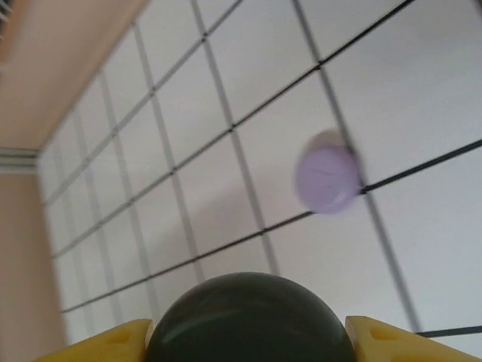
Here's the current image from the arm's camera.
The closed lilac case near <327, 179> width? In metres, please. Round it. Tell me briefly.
roughly 0.05 m
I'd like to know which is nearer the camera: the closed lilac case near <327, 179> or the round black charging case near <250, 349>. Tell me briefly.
Should be the round black charging case.
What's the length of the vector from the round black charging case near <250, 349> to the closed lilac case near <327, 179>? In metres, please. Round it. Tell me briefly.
Straight line: 0.19 m.
